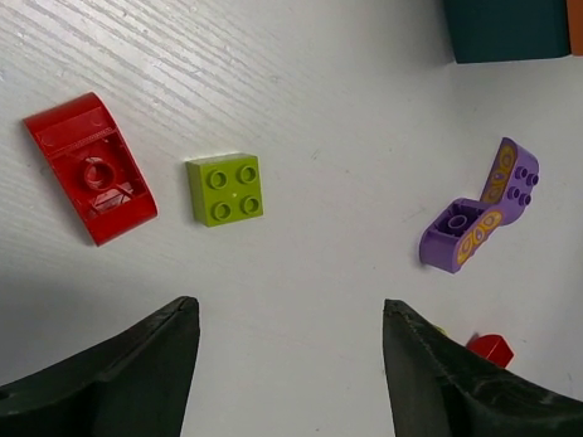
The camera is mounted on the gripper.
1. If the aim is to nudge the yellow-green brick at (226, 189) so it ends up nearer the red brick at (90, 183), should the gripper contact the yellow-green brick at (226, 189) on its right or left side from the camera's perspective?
right
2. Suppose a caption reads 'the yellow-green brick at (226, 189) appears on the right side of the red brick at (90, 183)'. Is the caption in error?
no
